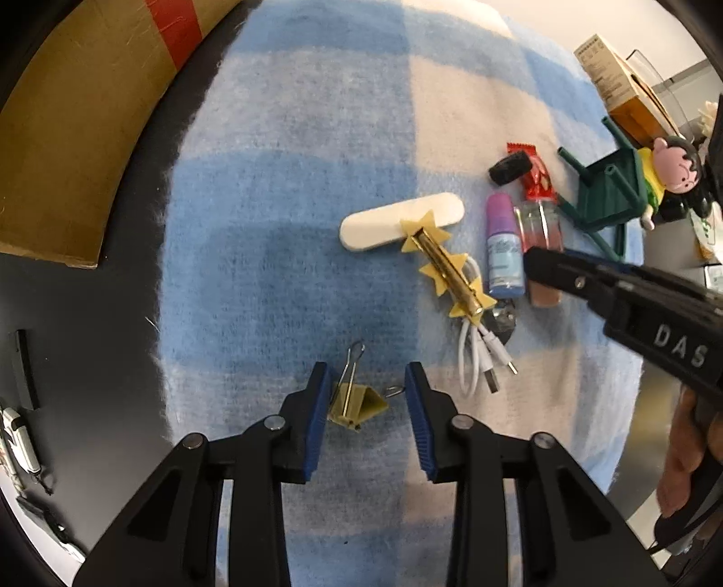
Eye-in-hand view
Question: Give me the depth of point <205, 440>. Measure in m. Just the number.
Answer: 0.063

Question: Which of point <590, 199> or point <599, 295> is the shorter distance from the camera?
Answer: point <599, 295>

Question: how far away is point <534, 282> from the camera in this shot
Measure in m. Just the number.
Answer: 0.132

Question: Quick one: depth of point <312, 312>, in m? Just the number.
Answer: 0.120

